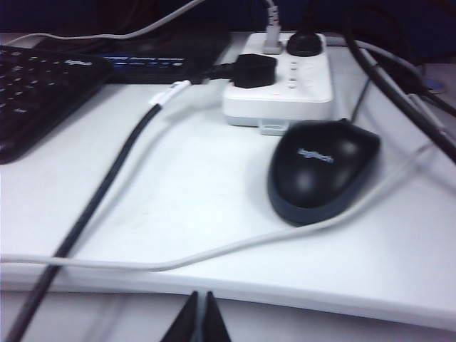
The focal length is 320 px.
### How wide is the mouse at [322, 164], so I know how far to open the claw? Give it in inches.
2.3in

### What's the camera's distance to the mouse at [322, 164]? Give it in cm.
19.7cm

